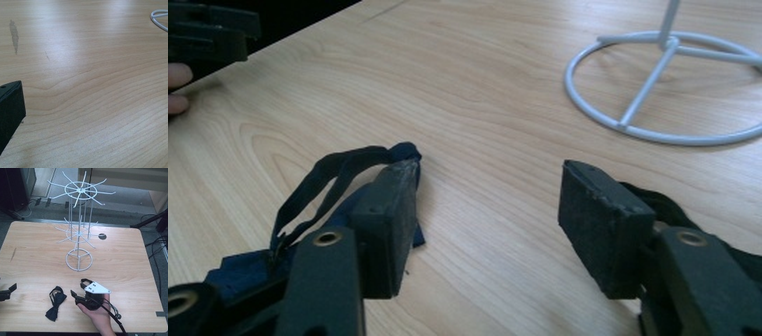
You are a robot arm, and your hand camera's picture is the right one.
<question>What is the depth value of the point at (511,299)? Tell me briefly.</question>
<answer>The camera is 13.5 cm from the point at (511,299).</answer>
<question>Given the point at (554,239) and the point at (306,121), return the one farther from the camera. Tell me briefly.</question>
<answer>It's the point at (306,121).</answer>
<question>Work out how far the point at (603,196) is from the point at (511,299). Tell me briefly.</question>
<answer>About 7.9 cm apart.</answer>
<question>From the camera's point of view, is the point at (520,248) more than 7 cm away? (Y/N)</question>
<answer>Y</answer>
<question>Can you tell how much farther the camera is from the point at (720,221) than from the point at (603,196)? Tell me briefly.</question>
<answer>The gap is 6.7 cm.</answer>
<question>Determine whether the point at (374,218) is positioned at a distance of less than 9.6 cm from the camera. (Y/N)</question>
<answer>Y</answer>
